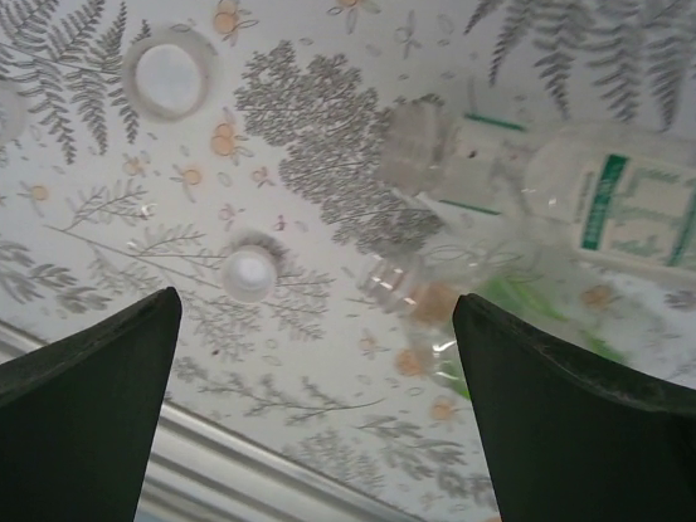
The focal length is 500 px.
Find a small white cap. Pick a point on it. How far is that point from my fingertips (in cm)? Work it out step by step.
Where the fingertips would meet: pixel (315, 302), depth ≈ 14.9 cm
Small white cap: pixel (252, 273), depth ≈ 27.1 cm
Ahead = object depth - fingertip depth = 27.1 - 14.9 = 12.2 cm
Right of the fingertips ≈ -3.6 cm
Down from the fingertips ≈ 0.0 cm
Straight-line distance = √(ahead² + right² + down²) = √(12.2² + (-3.6)² + 0.0²) = 12.7 cm
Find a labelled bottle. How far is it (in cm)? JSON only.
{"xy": [621, 196], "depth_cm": 19.8}
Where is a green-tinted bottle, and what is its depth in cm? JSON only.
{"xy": [432, 297], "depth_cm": 27.7}
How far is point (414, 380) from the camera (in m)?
0.29
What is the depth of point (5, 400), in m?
0.07
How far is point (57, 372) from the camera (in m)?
0.08
